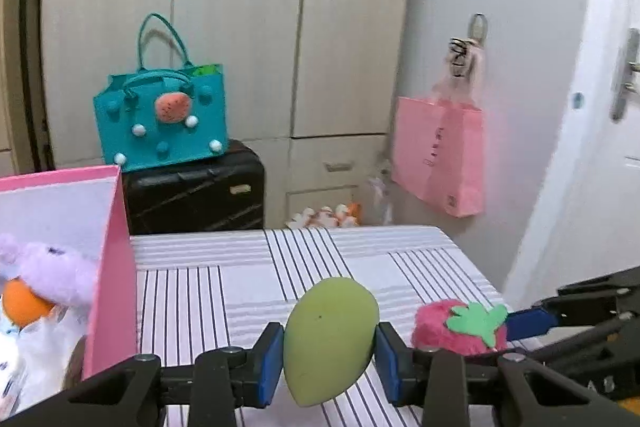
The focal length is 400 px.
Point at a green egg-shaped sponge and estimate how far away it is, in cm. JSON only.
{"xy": [328, 344], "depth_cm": 14.8}
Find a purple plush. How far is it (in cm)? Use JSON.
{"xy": [57, 274], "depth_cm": 20.8}
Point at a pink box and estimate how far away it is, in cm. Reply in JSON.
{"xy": [75, 207], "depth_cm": 28.0}
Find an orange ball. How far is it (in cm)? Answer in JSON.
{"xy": [23, 305], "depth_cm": 21.6}
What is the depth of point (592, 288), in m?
0.20
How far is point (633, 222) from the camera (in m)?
0.88
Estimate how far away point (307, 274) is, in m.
0.37
